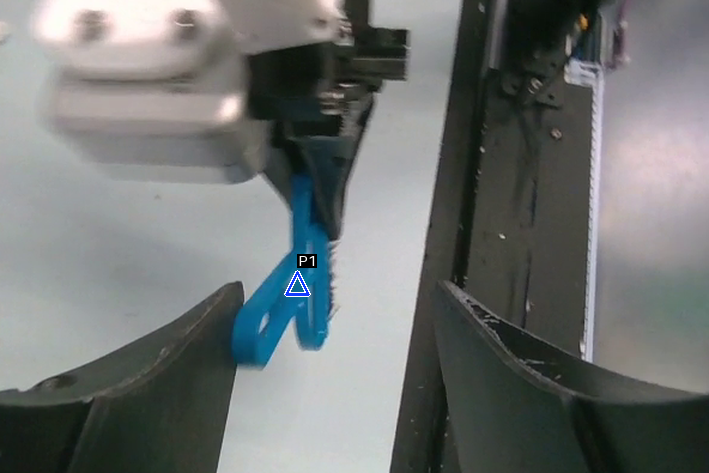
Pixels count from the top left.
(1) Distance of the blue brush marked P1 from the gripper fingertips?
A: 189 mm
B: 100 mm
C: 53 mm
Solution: C
